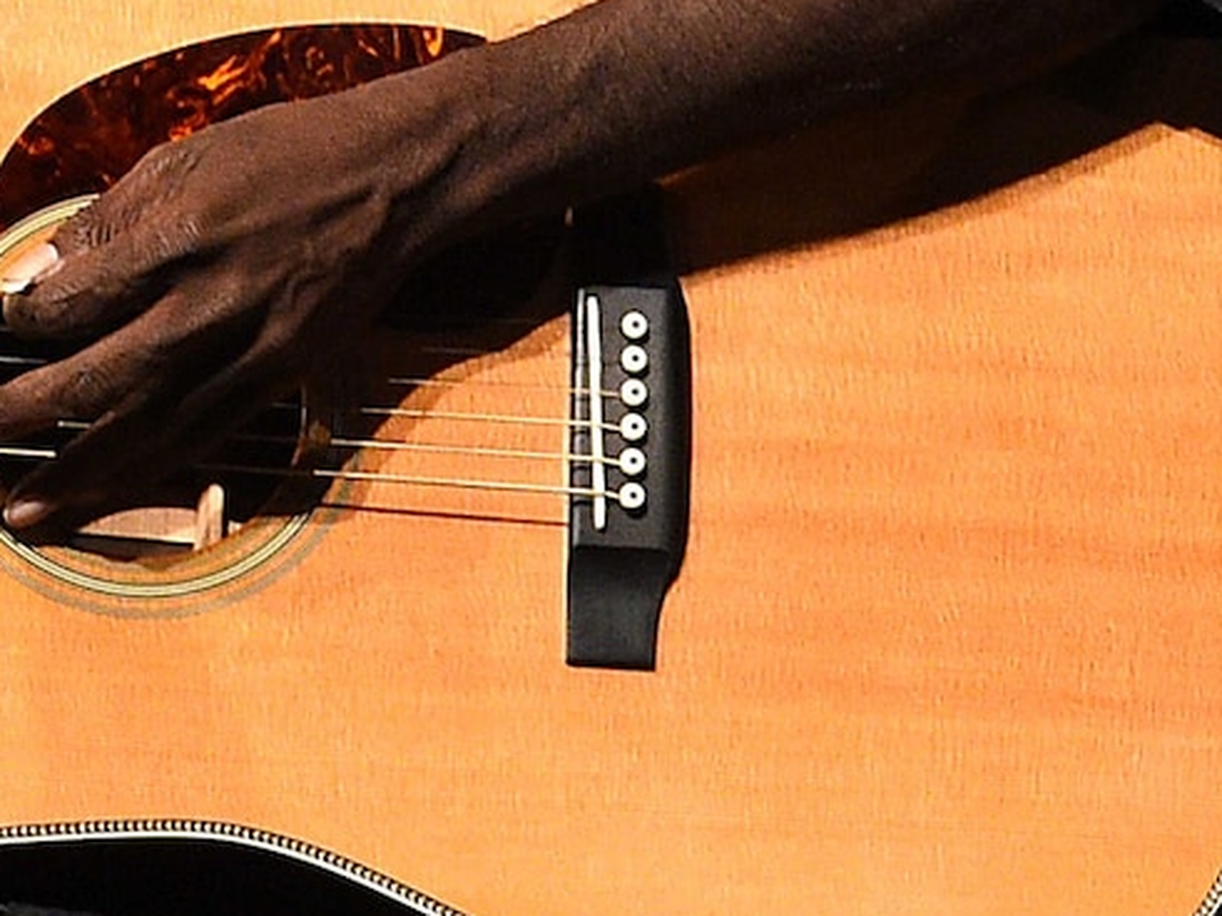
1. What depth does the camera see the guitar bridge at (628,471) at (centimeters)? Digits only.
128.1
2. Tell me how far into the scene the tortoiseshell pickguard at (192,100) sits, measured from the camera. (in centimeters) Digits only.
128.7
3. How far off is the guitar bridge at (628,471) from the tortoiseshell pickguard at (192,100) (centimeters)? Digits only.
18.1
